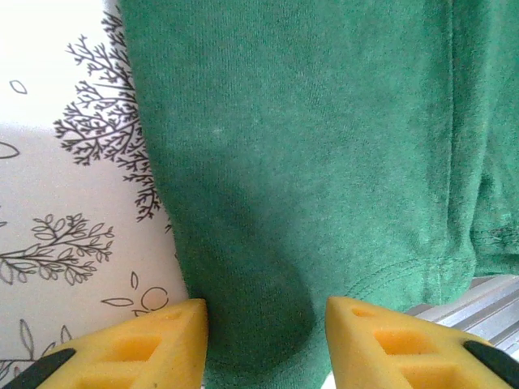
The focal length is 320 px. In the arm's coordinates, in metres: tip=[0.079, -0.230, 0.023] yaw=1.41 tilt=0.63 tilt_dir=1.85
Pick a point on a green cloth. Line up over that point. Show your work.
Green cloth: pixel (332, 141)
Going straight down, the gripper lands at: (264, 307)
Error right in the image ~ 0.027 m
Error up in the image ~ 0.048 m
Image right, in the arm's axes = (cos(yaw), sin(yaw)) = (cos(1.41), sin(1.41)) = (0.160, 0.987)
Image up, in the arm's axes = (-sin(yaw), cos(yaw)) = (-0.987, 0.160)
Move = error right * image right + error up * image up = 0.027 * (0.160, 0.987) + 0.048 * (-0.987, 0.160) = (-0.043, 0.034) m
New position = tip + move = (0.079, -0.230) + (-0.043, 0.034) = (0.036, -0.196) m
Length of the move = sqrt((-0.043)**2 + 0.034**2) = 0.055 m
Lined up before the move (within 0.02 m)? 0.055 >= 0.02, so no
